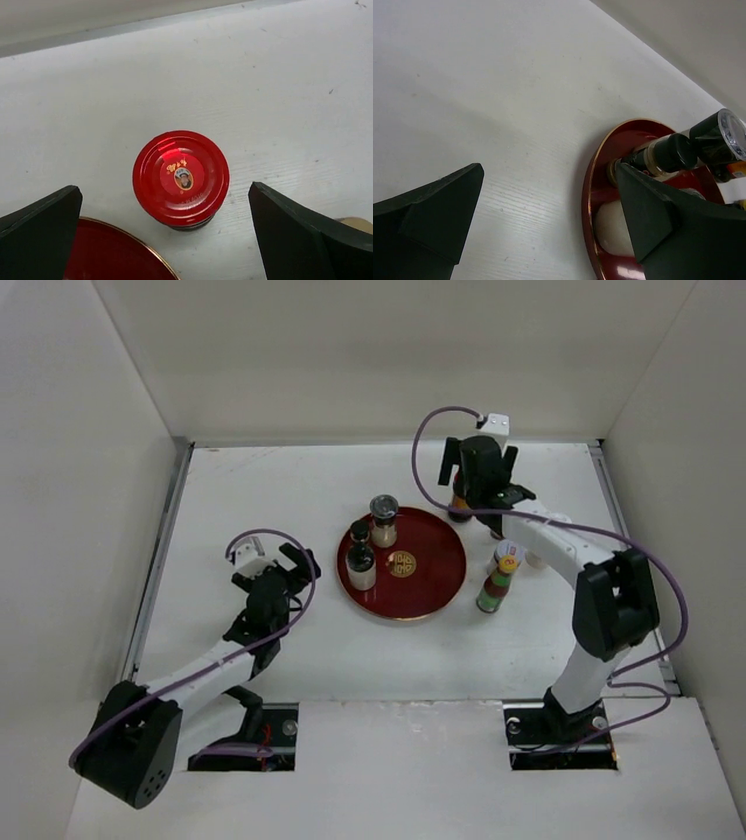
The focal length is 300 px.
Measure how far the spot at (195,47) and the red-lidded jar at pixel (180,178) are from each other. About 24.5 centimetres
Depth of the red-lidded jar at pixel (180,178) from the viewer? About 19.8 centimetres
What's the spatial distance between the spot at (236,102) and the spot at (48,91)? About 24.0 centimetres
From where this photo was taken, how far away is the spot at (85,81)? About 38.2 centimetres
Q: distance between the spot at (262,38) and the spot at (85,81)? About 23.7 centimetres
